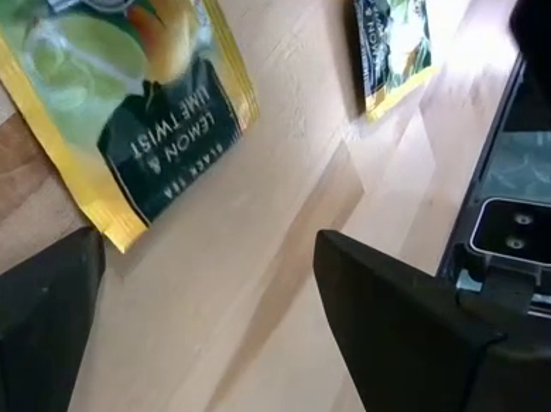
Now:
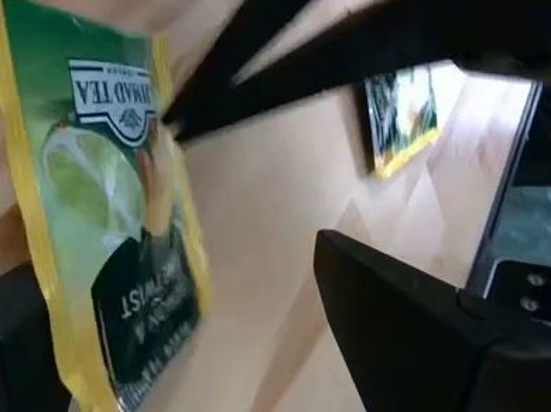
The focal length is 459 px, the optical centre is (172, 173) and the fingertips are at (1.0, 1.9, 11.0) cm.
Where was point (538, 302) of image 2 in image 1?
[524, 240]
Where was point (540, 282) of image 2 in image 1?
[526, 221]
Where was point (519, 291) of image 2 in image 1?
[505, 230]
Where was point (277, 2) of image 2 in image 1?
out of view
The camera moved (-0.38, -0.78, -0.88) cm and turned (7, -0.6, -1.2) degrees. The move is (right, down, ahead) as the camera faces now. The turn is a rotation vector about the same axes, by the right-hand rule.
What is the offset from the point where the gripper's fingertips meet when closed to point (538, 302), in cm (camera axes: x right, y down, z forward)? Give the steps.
Same point in image 1: (524, 240)
Lens distortion: small
Corrected for the turn = (524, 240) rotated by (-7, 0.6, 1.2) degrees = (539, 307)
Shift in y = 307 − 302 = 5 px, too small to triangulate
Depth ≈ 25.7 cm
Right of the camera ≈ 20.8 cm
Down from the camera ≈ 7.4 cm
From the fingertips = (right, down, depth) − fingertips = (20.8, 7.4, 25.7) − (1.0, 1.9, 11.0) = (19.8, 5.5, 14.7) cm
Would the fingertips close on that exact spot? no
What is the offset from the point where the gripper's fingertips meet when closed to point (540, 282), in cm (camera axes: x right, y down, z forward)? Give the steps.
Same point in image 1: (526, 221)
Lens distortion: small
Corrected for the turn = (526, 221) rotated by (-7, 0.6, 1.2) degrees = (540, 287)
Shift in y = 287 − 282 = 5 px, too small to triangulate
Depth ≈ 26.5 cm
Right of the camera ≈ 21.5 cm
Down from the camera ≈ 6.4 cm
From the fingertips = (right, down, depth) − fingertips = (21.5, 6.4, 26.5) − (1.0, 1.9, 11.0) = (20.5, 4.5, 15.5) cm
Would the fingertips close on that exact spot? no
